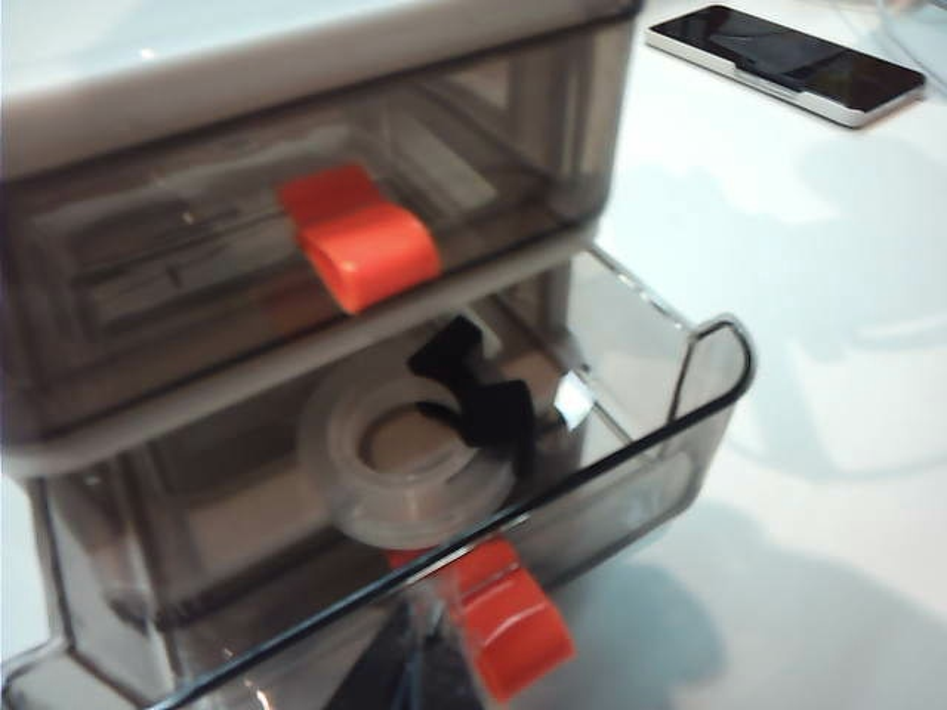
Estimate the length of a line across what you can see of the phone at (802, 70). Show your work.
Physical size ~ 16.6 cm
Edge pixels: (662, 23), (900, 104)
Size in the image = sqrt((900 - 662)**2 + (104 - 23)**2) = 251 px
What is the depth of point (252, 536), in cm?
18.7
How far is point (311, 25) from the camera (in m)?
0.09
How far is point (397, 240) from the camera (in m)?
0.10
